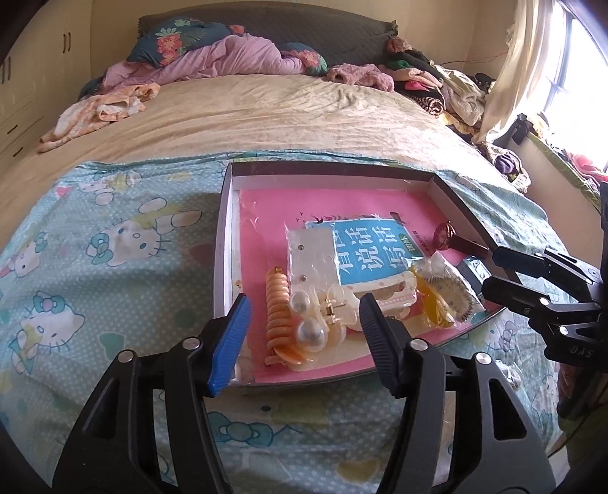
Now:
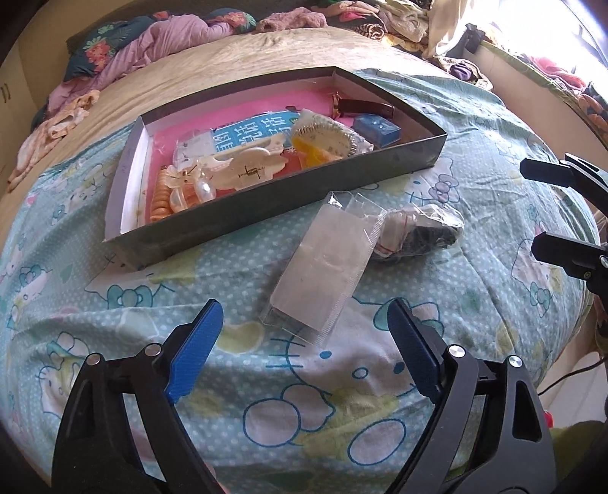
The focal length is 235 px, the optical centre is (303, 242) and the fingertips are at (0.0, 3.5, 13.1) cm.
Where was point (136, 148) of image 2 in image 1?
[227, 211]
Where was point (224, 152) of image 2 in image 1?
[360, 284]
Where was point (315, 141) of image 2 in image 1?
[440, 291]
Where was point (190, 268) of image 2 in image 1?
[319, 411]
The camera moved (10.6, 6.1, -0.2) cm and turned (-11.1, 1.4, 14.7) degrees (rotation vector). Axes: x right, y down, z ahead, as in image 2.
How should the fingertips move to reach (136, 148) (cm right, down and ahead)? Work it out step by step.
Same point in image 1: (227, 211)
Lens distortion: too large to triangulate
Depth by eye ≈ 20.5 cm
Right of the camera ≈ -19.3 cm
Down from the camera ≈ -10.9 cm
From the fingertips = (right, down, depth) − fingertips = (-19.3, -10.9, 20.5) − (0.0, 3.5, 13.1) = (-19.3, -14.4, 7.4) cm
Between the fingers? no
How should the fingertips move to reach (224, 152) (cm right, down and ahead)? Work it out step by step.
Same point in image 1: (360, 284)
Lens distortion: too large to triangulate
Depth by eye ≈ 16.7 cm
Right of the camera ≈ -6.2 cm
Down from the camera ≈ -7.0 cm
From the fingertips = (right, down, depth) − fingertips = (-6.2, -7.0, 16.7) − (0.0, 3.5, 13.1) = (-6.2, -10.5, 3.6) cm
Between the fingers? no
